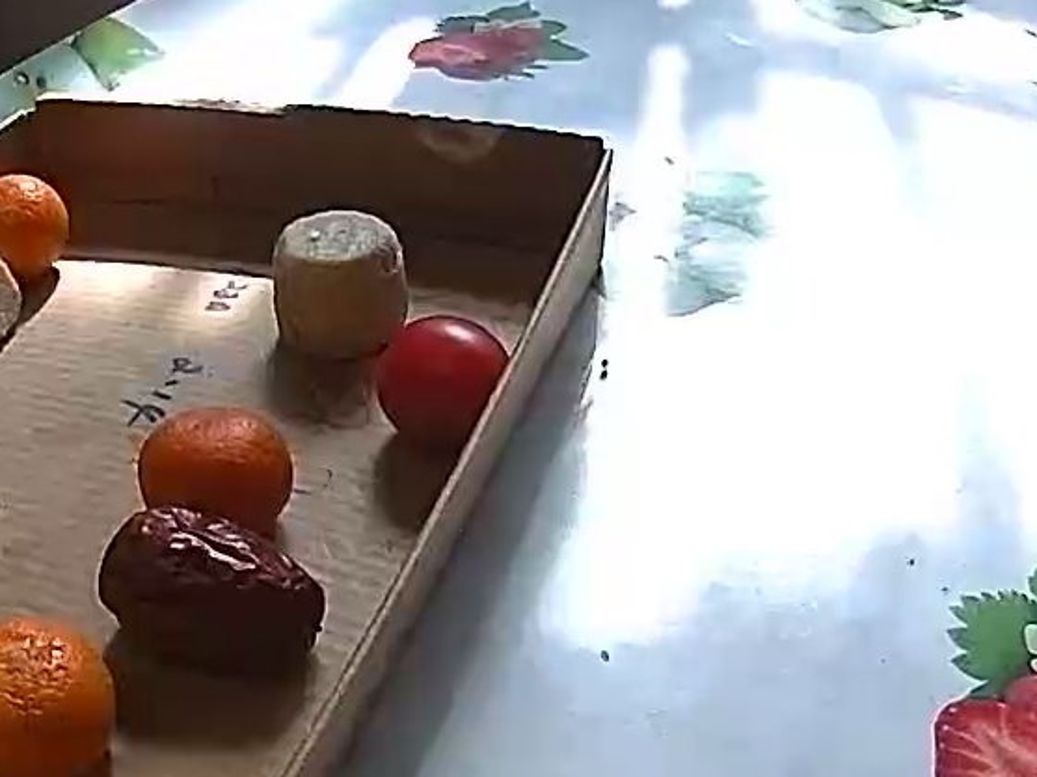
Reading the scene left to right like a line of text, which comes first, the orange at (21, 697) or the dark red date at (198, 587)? the orange
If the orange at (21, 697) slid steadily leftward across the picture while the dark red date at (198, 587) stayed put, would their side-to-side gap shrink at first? no
